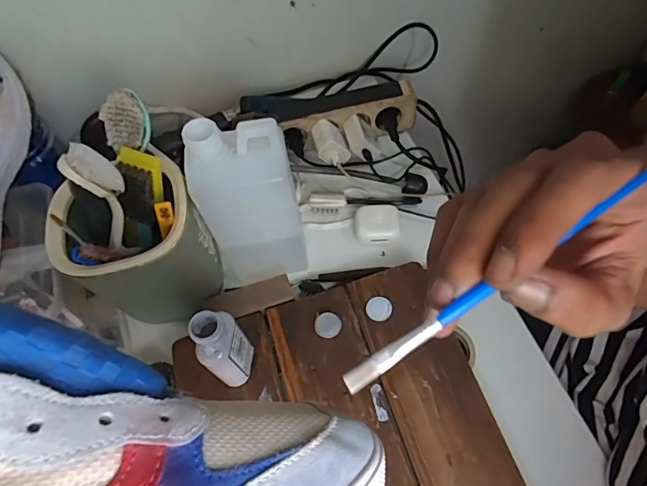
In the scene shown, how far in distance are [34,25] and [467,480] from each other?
2.110ft

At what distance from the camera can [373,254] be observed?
1.782ft

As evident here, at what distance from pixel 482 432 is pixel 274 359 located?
215mm

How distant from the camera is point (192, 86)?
0.630m

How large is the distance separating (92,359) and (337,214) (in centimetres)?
43.8

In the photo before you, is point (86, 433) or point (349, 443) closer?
point (86, 433)

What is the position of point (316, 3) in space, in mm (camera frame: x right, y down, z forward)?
(-6, -307, 596)

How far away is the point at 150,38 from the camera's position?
0.562 meters

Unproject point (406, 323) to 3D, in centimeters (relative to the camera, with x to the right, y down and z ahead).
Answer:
(8.8, 8.5, 44.9)

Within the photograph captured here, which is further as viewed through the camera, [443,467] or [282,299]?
[282,299]

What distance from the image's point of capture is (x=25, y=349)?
139 millimetres

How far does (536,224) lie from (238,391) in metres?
0.359

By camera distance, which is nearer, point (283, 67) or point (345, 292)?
point (345, 292)

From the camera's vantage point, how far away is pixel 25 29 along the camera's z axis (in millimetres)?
520

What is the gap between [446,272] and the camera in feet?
0.522

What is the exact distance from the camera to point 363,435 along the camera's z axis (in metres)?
0.185

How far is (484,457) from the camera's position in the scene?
37.6 cm

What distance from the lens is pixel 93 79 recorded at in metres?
0.574

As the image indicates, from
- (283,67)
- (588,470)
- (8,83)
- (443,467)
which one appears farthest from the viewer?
(283,67)

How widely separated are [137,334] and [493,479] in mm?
397

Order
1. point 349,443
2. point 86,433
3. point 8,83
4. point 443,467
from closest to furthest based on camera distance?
1. point 86,433
2. point 349,443
3. point 443,467
4. point 8,83

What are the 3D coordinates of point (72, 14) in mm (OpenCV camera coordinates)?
(-271, -246, 521)

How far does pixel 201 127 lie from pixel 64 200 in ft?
0.525
